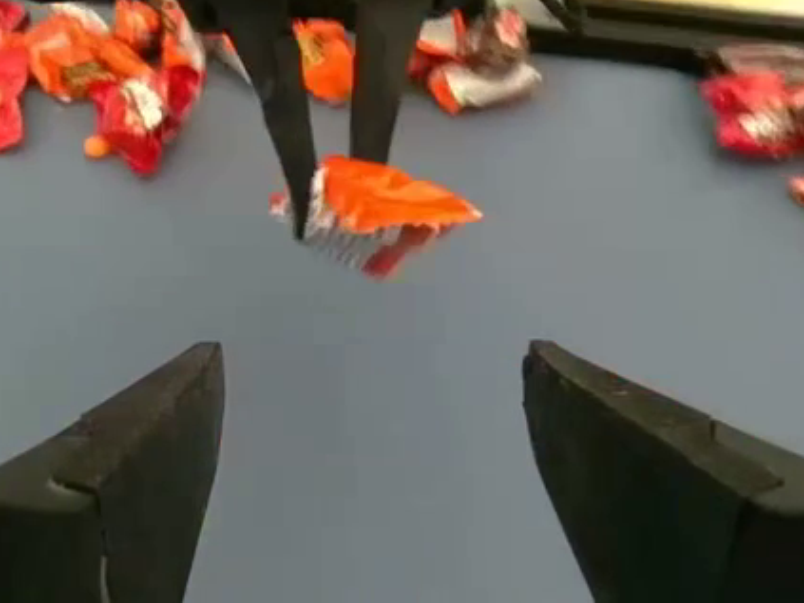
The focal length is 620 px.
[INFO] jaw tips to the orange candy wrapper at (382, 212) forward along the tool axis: 25 mm
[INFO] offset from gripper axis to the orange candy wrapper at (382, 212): 3 mm right and 22 mm up
